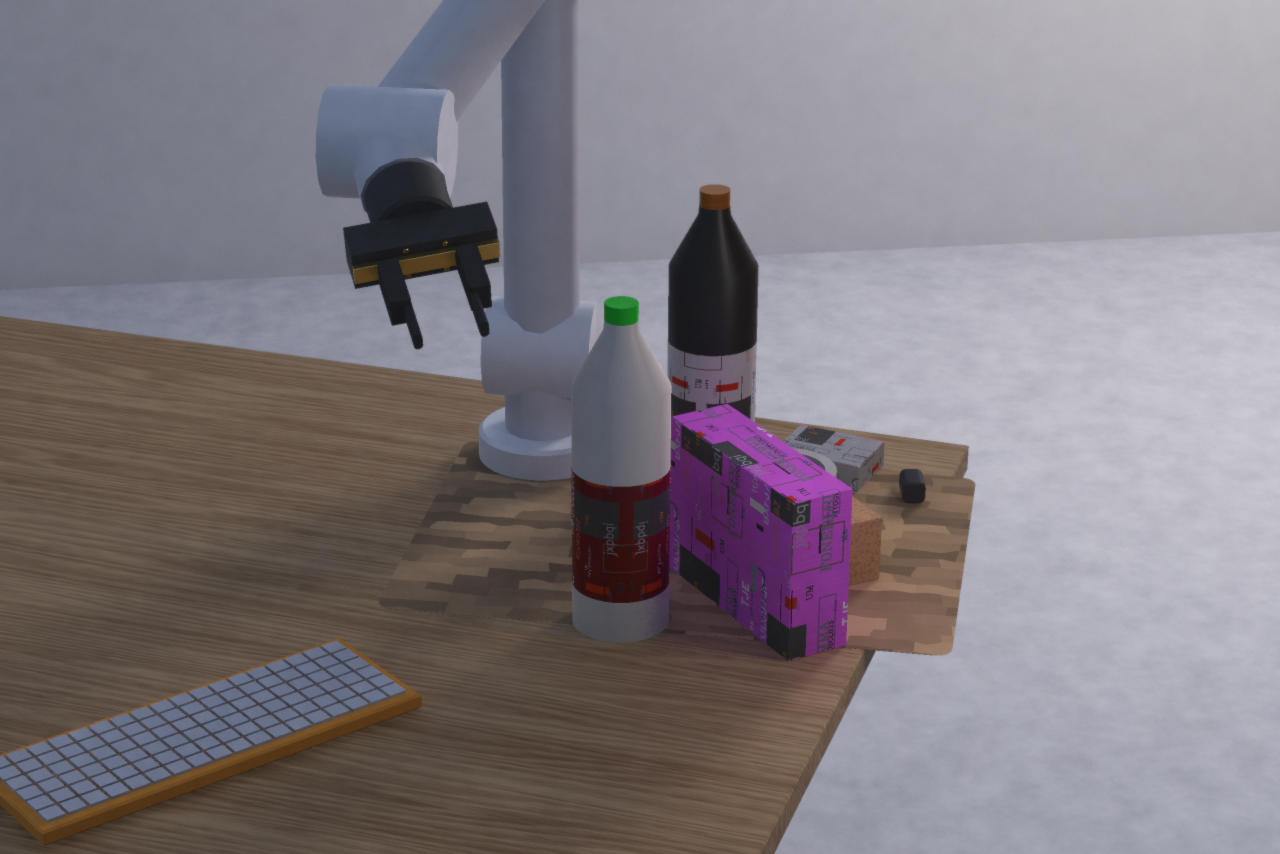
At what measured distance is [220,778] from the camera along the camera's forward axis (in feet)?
7.467

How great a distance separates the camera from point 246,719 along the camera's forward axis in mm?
2337

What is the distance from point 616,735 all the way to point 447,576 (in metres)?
0.332

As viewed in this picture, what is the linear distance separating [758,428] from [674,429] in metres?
0.080

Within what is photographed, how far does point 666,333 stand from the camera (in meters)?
4.963

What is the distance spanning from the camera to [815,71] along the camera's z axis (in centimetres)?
518.9

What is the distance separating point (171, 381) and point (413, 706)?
77.8 centimetres

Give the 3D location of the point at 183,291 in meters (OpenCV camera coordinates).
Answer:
(-0.843, -0.250, 5.136)

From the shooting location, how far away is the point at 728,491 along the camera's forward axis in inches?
98.41

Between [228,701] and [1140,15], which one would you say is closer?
[228,701]

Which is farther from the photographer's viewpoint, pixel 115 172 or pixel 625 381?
pixel 115 172

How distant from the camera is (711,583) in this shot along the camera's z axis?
8.412 ft

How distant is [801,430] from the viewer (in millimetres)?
2854

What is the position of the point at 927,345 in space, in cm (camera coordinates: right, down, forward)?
(50.9, -14.4, 491.9)

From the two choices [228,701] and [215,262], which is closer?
[228,701]

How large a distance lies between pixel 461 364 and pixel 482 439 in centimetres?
201.5

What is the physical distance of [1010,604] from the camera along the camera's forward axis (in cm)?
402.9

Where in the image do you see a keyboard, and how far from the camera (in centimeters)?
(196, 739), 230.8 centimeters
